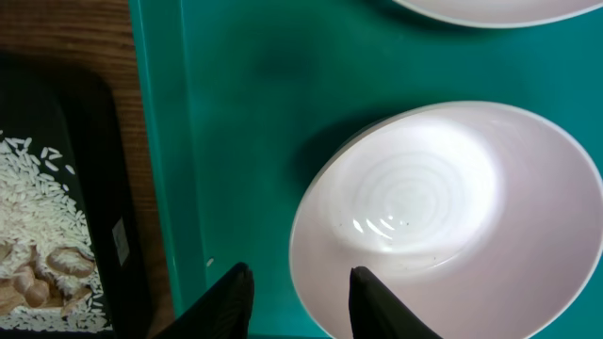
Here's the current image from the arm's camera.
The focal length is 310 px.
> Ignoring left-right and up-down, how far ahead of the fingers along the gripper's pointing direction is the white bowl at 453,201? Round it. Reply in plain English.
In the pointing direction, the distance still to close between the jaws and the white bowl at 453,201 is 0.07 meters.
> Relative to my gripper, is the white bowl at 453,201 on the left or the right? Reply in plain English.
In the photo, the white bowl at 453,201 is found to the right of the gripper.
